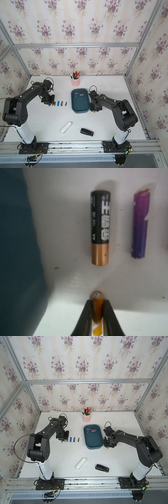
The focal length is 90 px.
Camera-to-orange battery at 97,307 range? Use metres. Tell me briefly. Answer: Looks like 0.085 metres.
